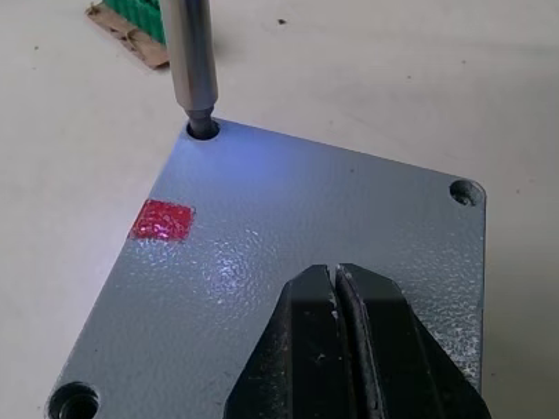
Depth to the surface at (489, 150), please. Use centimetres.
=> about 21.1 centimetres
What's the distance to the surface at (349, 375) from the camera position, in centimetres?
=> about 6.7 centimetres
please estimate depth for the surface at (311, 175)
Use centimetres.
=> about 12.4 centimetres
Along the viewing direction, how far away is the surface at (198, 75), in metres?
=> about 0.109 metres
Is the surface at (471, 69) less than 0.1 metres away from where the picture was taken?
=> no
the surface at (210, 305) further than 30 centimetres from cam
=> no
